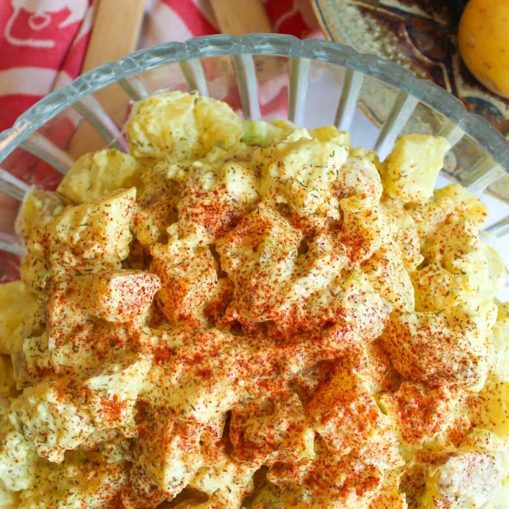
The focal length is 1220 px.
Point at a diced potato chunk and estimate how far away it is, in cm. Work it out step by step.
Location: (180, 126)
Opposite edges: (127, 133), (240, 121)
Span in pixels = sqrt((240 - 127)^2 + (133 - 121)^2) = 114 px
Real span: about 4.6 cm
Distance = focal length * real span / span in pixels = 1220 * 4.6 / 114 = 49.2 cm
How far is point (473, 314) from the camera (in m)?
0.460
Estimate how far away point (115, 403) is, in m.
0.443
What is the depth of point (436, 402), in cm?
45.6
